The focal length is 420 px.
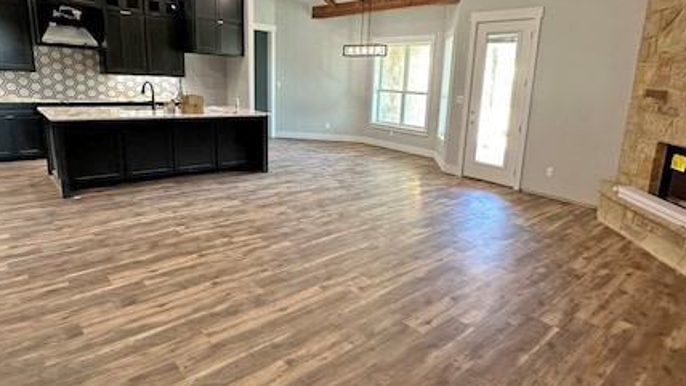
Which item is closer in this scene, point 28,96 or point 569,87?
point 569,87

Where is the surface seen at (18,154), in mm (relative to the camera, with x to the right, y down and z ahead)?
(-4657, -585, 6514)

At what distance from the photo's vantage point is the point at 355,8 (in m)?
8.18

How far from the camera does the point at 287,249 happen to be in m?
3.66

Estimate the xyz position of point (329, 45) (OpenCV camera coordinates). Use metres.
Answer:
(-0.26, -3.27, 9.19)

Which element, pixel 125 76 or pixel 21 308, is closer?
pixel 21 308

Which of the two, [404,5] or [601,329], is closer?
[601,329]

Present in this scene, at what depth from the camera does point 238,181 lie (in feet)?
19.1

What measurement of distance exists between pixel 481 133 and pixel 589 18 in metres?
2.07

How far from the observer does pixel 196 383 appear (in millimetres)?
2145

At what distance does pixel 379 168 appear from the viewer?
692 cm

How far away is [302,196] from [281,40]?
5.01m

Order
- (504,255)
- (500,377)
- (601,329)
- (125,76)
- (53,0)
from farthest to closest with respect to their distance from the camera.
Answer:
(125,76) > (53,0) > (504,255) > (601,329) > (500,377)

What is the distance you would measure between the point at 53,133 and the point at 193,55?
3.63 m

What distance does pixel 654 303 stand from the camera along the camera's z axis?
112 inches

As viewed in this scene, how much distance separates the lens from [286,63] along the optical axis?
9.09 m

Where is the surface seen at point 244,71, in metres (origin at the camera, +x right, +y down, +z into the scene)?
(-1.80, -2.29, 7.91)

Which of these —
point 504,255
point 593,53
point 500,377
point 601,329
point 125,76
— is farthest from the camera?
point 125,76

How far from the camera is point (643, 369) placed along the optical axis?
221 centimetres

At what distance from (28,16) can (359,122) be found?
5887 millimetres

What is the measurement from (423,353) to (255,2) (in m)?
8.04

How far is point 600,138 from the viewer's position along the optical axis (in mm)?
4788

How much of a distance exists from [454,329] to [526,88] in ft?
13.3
